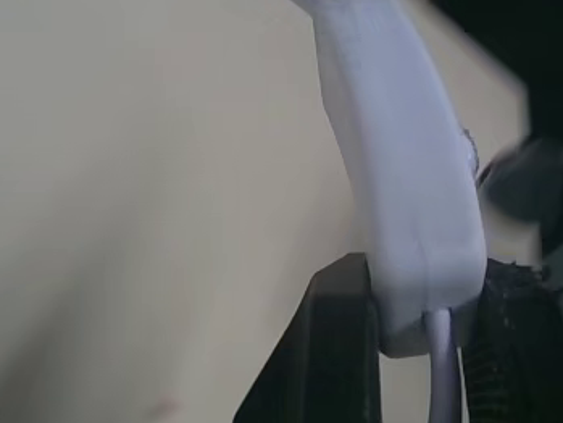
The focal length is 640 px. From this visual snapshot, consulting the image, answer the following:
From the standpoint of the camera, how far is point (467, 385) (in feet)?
0.258

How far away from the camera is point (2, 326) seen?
173 mm

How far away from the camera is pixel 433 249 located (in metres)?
0.076

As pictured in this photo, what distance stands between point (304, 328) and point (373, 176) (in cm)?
2.2

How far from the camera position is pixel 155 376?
7.35 inches

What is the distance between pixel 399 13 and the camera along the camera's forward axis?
0.095 m

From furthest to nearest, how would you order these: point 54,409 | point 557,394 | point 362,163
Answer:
point 54,409
point 362,163
point 557,394

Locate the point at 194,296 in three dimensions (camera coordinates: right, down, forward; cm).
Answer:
(-2.8, 2.8, 21.2)

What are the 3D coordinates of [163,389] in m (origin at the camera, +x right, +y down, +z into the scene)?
(-0.033, 0.051, 0.185)

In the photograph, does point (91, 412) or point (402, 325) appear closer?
point (402, 325)

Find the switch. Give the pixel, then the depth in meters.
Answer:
(394, 171), 0.082 meters

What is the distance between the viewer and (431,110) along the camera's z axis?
8.6cm

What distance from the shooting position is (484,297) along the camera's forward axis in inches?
2.98

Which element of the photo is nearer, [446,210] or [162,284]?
[446,210]

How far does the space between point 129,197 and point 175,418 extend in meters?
0.078

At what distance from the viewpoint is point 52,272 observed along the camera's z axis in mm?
191

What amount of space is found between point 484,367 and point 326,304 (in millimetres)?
20

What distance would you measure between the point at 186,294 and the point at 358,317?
142 mm
